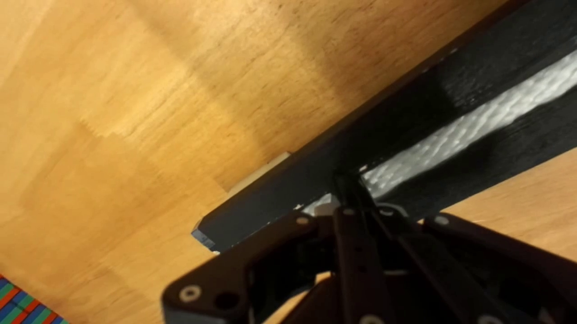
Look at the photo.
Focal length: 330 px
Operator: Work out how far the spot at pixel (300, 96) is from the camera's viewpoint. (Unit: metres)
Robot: About 0.212 m.
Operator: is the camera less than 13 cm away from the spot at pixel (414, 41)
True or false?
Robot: False.
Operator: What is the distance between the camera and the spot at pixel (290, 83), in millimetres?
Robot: That's 208 mm.
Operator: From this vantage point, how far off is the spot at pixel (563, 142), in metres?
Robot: The depth is 0.140 m.
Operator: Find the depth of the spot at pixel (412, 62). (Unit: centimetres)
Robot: Around 18.9 cm.
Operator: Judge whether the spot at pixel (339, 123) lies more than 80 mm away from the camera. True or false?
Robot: True.
